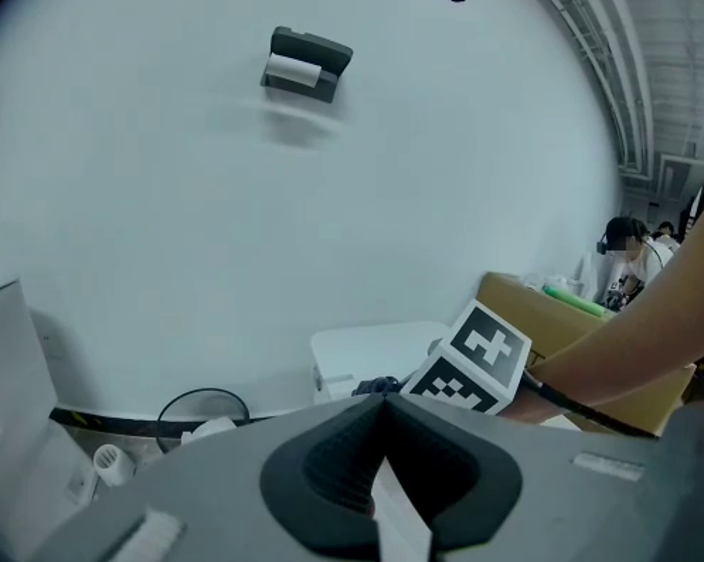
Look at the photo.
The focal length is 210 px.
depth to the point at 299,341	23.8 in
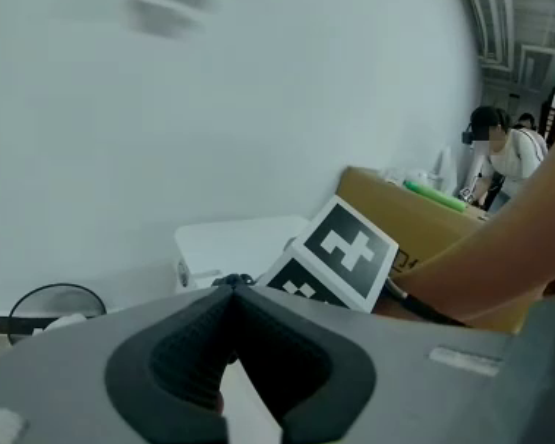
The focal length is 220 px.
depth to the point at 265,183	27.2 in
